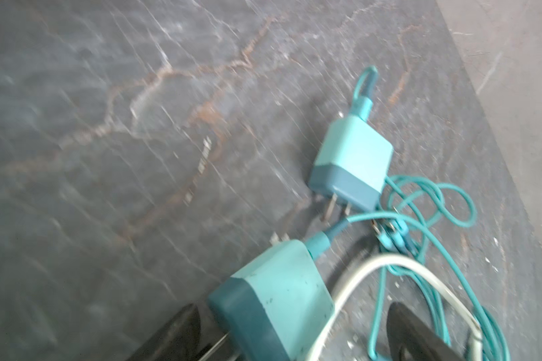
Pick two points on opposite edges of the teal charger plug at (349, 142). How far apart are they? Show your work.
Real size ≈ 4.4 cm
Endpoints: (325, 134), (391, 156)
Apparent size = sqrt((391 - 325)^2 + (156 - 134)^2) = 70 px
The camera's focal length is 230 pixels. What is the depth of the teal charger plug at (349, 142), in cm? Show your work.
Depth = focal length * real size / apparent size = 230 * 4.4 / 70 = 14.5 cm
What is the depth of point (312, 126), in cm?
16.1
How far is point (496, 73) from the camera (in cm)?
41.6
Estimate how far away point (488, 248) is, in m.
0.284
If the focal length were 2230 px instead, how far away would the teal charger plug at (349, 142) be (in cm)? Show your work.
Depth = focal length * real size / apparent size = 2230 * 4.4 / 70 = 140.2 cm
